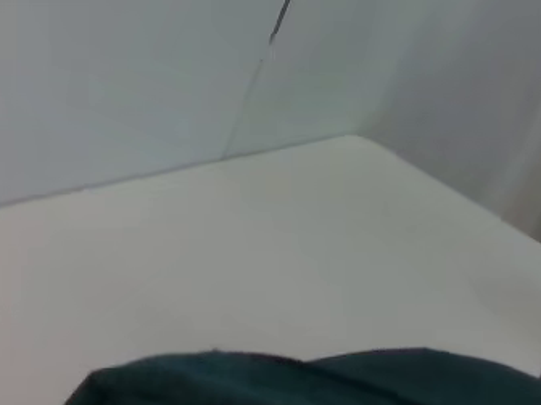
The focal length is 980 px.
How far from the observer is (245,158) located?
0.751 metres

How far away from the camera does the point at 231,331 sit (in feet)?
1.830

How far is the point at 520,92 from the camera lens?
3.987 ft

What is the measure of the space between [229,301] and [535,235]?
4.205ft

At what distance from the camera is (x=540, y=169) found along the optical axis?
151.6cm

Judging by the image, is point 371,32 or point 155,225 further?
point 371,32

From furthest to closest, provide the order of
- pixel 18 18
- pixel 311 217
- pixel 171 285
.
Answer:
pixel 311 217, pixel 171 285, pixel 18 18

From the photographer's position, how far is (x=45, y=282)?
1.732 feet

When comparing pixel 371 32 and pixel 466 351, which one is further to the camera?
pixel 371 32

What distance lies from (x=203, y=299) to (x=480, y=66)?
1.895 feet

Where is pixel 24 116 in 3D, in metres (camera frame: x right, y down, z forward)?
(-0.131, -0.046, 0.527)

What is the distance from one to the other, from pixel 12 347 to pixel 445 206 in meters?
0.455

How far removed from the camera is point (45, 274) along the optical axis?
533mm

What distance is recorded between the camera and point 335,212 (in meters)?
0.740

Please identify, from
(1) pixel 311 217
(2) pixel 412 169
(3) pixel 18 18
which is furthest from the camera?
(2) pixel 412 169

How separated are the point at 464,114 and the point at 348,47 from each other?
355 mm

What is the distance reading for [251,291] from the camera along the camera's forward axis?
601 millimetres

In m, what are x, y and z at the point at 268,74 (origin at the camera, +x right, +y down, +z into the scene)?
(-0.002, -0.093, 0.704)

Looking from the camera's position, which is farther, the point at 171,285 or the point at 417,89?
the point at 417,89

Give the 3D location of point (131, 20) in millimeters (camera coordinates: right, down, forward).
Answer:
(-79, -103, 549)

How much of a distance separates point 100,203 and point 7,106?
11.4 cm

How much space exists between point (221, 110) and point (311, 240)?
4.37 inches

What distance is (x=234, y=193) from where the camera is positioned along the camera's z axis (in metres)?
0.697
